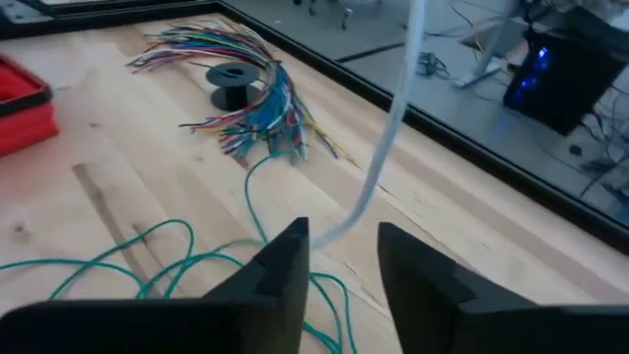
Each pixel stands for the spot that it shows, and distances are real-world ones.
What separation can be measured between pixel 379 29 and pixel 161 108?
2997 millimetres

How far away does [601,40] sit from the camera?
1.726 metres

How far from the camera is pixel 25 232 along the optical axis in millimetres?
247

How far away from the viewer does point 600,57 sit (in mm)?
1720

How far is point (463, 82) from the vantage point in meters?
2.311

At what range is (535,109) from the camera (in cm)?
205.6

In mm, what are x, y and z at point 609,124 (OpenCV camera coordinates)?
(1857, -342, 1989)

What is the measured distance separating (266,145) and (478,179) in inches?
9.73

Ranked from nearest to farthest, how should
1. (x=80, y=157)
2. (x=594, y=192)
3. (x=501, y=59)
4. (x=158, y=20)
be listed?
(x=80, y=157)
(x=158, y=20)
(x=594, y=192)
(x=501, y=59)

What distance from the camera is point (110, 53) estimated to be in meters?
0.468

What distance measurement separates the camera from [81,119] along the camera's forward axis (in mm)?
353

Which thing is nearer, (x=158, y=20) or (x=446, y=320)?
(x=446, y=320)

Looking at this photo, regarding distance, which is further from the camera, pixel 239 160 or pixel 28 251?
pixel 239 160

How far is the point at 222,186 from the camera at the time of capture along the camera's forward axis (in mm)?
309

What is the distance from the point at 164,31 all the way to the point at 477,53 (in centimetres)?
297.2

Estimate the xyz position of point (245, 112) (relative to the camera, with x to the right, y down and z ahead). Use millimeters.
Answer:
(-87, -80, 386)

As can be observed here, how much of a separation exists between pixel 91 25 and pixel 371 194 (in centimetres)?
53.8

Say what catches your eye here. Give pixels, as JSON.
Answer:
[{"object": "white cord", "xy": [388, 139]}]
